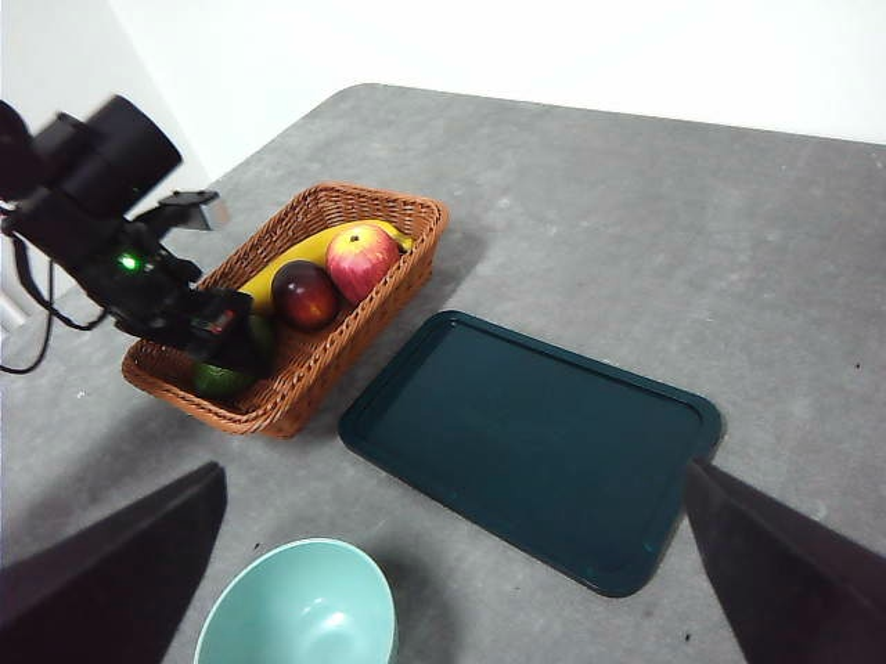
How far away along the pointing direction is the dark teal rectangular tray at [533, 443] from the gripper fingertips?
30.8 centimeters
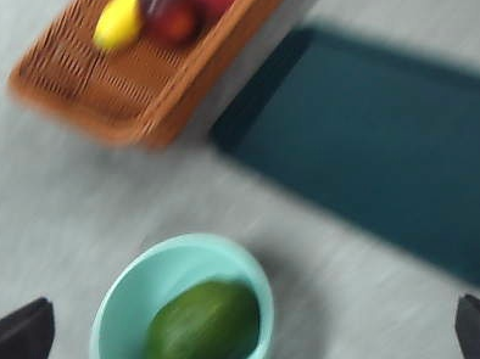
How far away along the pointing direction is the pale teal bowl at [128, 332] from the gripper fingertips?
20.8 centimeters
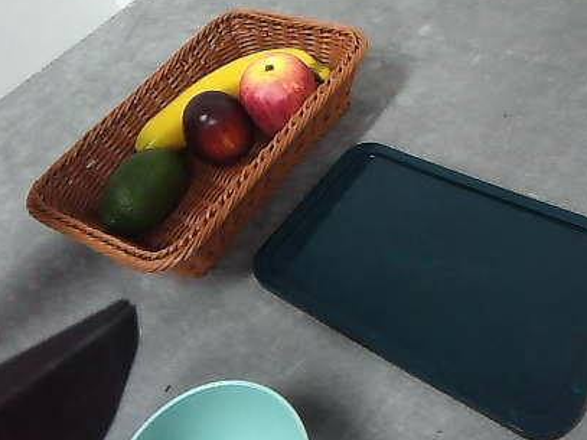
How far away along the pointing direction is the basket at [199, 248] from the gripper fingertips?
33.1 centimeters
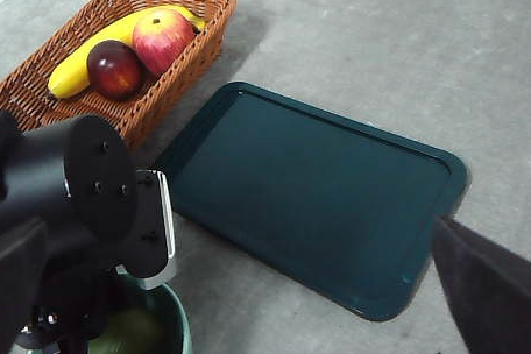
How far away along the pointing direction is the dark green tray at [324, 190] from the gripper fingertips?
31.0 centimeters
